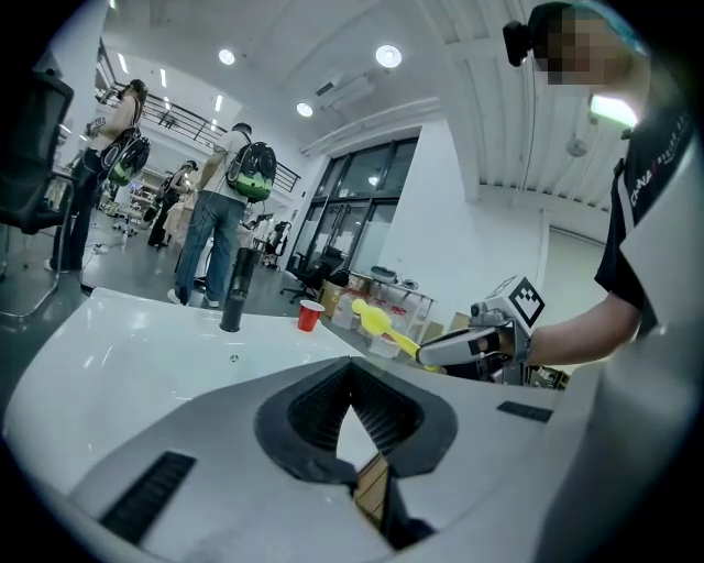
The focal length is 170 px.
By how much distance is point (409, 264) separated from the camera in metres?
2.556

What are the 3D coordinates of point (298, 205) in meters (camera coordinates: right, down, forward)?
(-1.653, -2.415, 5.084)

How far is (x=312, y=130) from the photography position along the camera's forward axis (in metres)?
4.318

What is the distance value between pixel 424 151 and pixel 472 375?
3850 mm

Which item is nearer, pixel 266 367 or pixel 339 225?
pixel 266 367

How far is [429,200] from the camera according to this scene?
2482mm

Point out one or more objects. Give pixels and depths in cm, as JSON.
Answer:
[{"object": "brush", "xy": [374, 320], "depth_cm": 20.6}, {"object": "red cup", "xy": [310, 315], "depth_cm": 46.5}]

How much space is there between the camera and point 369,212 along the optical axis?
11.912 feet

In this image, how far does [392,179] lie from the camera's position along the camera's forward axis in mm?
3437

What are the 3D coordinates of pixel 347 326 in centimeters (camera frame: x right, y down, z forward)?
(-2.7, 65.6, 223.0)

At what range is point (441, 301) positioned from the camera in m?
2.153

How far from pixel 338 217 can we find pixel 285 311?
120.31 inches

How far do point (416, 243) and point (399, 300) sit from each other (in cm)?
102.1

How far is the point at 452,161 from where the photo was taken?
225.8 centimetres

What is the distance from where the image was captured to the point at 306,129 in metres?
4.273

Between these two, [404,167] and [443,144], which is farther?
[404,167]

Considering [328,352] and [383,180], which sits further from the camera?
[383,180]

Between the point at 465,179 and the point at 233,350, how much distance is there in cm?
271.1
